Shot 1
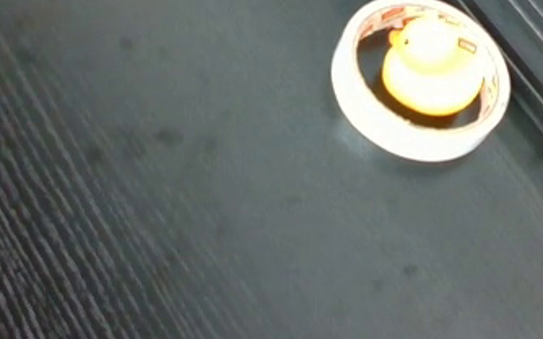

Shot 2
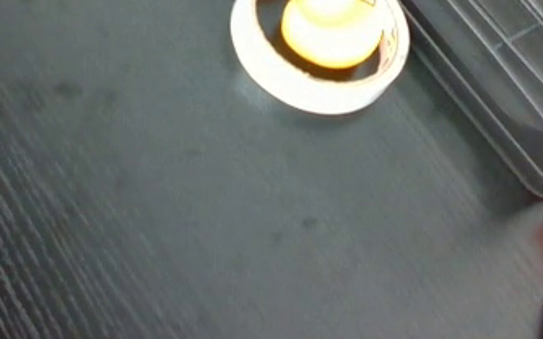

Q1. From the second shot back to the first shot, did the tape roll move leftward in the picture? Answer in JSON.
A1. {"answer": "no"}

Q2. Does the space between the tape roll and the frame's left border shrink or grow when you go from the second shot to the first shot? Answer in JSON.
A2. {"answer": "grow"}

